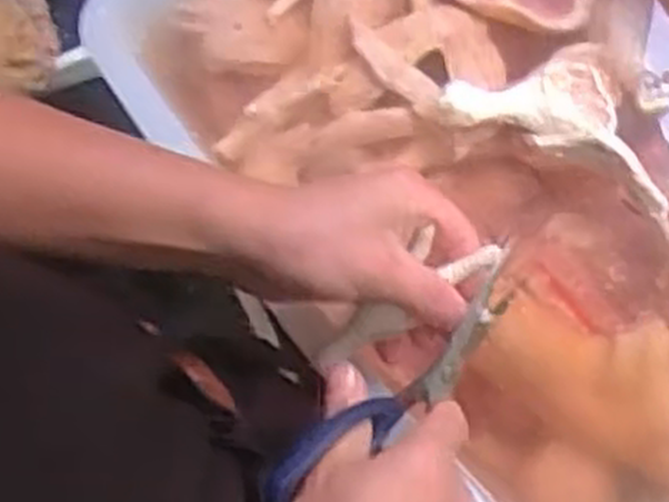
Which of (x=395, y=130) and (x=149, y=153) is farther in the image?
(x=395, y=130)

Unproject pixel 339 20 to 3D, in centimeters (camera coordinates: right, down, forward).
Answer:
(0.5, -15.6, 68.2)

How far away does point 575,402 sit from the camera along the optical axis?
1.932 ft

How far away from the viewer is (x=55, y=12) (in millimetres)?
796

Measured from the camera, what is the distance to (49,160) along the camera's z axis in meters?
0.465

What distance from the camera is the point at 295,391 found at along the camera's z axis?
1.855 ft

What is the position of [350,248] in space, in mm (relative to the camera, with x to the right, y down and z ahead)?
(10, -2, 486)

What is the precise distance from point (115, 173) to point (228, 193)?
0.048 meters

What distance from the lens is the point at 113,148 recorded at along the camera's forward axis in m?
0.476

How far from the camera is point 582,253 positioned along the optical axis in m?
0.611

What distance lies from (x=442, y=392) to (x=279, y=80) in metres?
0.269

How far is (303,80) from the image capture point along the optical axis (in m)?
0.673

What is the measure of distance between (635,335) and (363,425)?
0.199m

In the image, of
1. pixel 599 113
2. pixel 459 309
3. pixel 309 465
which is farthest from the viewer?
pixel 599 113

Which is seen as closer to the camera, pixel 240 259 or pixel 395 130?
pixel 240 259

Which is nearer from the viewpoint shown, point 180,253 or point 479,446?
point 180,253

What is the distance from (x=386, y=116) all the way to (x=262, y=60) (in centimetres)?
9.6

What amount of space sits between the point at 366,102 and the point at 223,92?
0.102 m

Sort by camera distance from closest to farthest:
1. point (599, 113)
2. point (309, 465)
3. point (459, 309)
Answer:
1. point (309, 465)
2. point (459, 309)
3. point (599, 113)

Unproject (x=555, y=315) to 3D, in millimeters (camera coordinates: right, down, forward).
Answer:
(136, 40, 606)

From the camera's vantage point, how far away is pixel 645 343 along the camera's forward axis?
1.891 ft

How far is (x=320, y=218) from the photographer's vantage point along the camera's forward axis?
48.5 centimetres

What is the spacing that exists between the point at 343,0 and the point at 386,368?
0.886 feet
